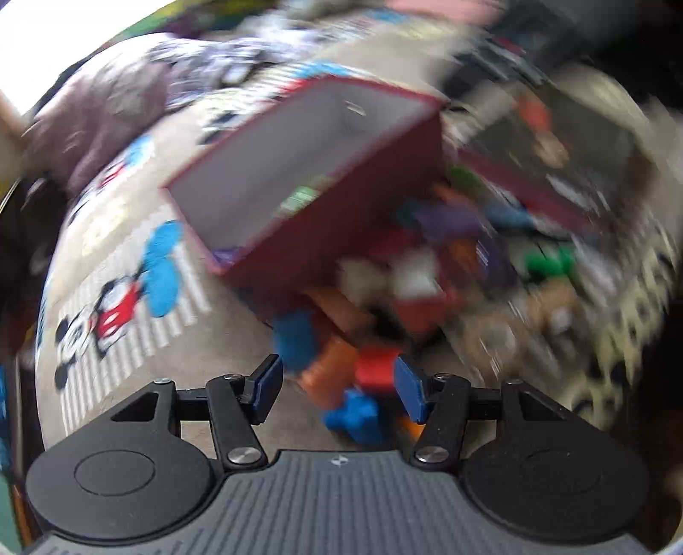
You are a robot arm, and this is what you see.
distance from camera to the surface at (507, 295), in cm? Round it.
About 27 centimetres

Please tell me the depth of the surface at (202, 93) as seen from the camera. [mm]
About 826 millimetres

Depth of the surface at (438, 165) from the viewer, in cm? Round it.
About 32 centimetres

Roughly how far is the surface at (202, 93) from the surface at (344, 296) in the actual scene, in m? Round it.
About 0.94 metres

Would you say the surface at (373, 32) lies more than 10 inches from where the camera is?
Yes

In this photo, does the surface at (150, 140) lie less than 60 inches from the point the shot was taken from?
Yes

